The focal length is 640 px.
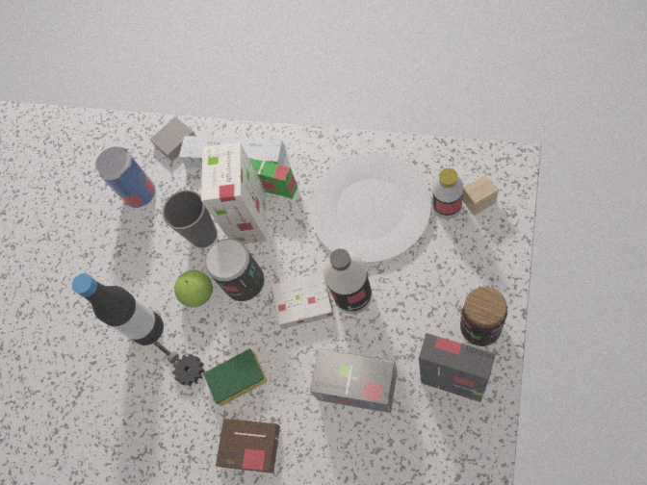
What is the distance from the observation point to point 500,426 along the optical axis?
3.154 ft

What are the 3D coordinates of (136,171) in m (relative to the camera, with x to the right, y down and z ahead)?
(-0.336, -0.127, 1.148)

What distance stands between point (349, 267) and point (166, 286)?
1.249ft

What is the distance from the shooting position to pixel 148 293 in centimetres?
114.6

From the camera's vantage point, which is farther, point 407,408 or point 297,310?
point 297,310

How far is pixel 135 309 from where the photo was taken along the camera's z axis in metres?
1.008

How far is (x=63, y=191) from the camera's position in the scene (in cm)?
126.7

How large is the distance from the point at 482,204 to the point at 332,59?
1208mm

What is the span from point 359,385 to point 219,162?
1.352 feet

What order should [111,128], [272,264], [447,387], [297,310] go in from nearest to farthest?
1. [447,387]
2. [297,310]
3. [272,264]
4. [111,128]

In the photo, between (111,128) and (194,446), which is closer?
(194,446)

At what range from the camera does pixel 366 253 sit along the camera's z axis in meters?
1.096

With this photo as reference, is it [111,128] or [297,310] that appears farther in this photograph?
[111,128]

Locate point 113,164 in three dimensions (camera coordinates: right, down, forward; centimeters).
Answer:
(-36.9, -13.8, 112.2)

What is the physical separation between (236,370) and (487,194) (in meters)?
0.504

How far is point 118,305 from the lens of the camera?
3.185 feet

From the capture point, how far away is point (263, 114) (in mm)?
2088

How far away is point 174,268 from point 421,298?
0.444 m

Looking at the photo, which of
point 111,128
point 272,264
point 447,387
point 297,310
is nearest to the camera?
point 447,387

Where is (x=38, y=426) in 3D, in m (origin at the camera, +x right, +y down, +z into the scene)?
(-0.481, 0.311, 1.077)

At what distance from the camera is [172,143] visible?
124.0cm

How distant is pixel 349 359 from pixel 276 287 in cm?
19.7

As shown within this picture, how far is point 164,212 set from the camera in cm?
108.5
